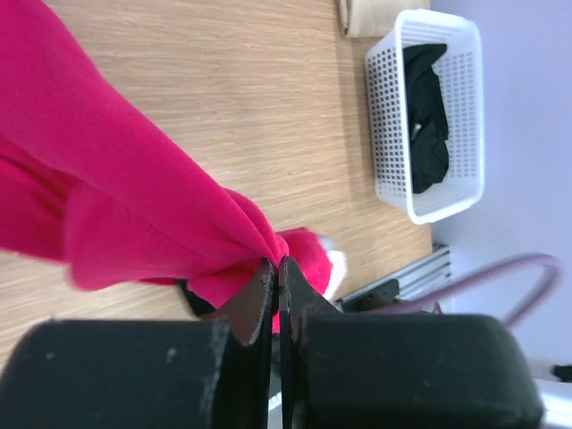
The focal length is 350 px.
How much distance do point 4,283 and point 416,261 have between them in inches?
28.62

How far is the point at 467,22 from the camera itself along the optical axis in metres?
0.64

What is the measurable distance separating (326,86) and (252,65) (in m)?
0.14

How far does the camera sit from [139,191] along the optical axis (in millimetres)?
166

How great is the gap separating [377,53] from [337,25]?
0.08 m

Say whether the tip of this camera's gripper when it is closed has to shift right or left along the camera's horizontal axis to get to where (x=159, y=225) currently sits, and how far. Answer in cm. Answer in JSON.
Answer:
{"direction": "left", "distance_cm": 5.8}

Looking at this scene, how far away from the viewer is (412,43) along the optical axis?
0.66 meters

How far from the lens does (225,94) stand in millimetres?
488

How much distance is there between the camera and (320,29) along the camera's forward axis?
57.7 cm

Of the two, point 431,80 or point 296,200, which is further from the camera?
point 431,80

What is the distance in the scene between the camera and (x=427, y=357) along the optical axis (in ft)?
0.10

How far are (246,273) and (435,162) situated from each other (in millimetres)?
652

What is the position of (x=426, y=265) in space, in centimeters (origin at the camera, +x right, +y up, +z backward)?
(32.5, -11.5, -81.2)

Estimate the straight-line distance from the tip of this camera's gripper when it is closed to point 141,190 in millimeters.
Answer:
74

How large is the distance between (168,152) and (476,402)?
160 millimetres

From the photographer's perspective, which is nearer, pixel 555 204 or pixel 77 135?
pixel 77 135

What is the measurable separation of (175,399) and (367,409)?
0.02m

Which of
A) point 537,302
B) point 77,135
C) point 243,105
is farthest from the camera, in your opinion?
point 537,302

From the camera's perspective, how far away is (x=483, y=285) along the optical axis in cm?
81.3

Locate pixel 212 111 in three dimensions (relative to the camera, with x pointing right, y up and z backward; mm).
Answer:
(-102, 144, -479)

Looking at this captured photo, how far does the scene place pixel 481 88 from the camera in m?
0.69

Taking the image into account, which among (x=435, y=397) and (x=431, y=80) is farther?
(x=431, y=80)

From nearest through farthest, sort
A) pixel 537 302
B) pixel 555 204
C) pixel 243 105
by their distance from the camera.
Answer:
1. pixel 243 105
2. pixel 555 204
3. pixel 537 302

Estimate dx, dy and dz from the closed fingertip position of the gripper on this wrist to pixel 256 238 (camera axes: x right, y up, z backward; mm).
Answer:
(-10, 9, -4)

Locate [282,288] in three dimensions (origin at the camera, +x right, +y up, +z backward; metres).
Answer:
(-0.001, -0.021, -0.103)

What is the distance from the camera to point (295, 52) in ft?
1.81

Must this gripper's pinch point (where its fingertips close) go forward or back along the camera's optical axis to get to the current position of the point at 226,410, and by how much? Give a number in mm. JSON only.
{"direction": "back", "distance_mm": 113}
